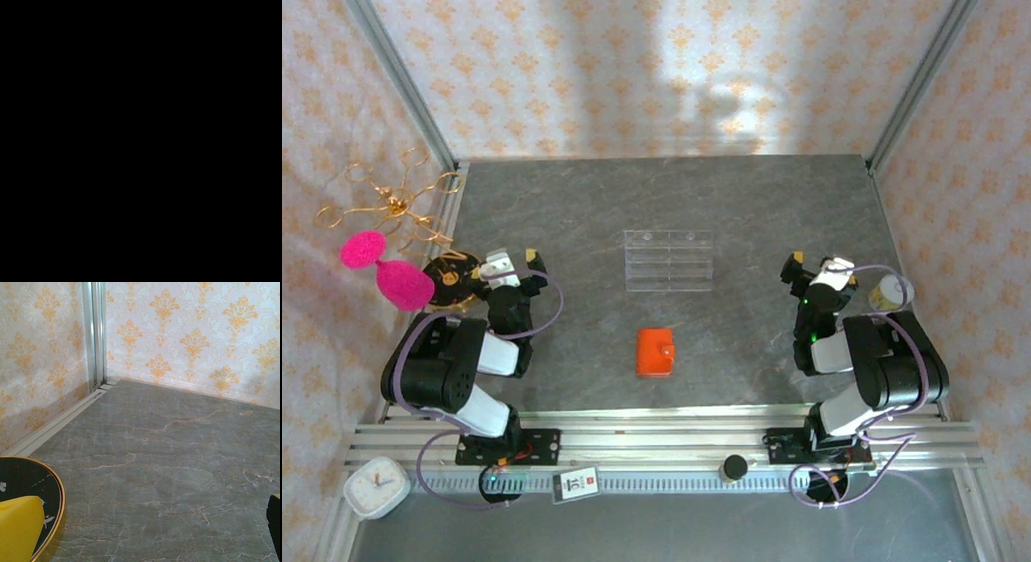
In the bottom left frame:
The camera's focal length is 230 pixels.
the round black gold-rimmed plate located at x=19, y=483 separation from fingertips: 18.8 cm
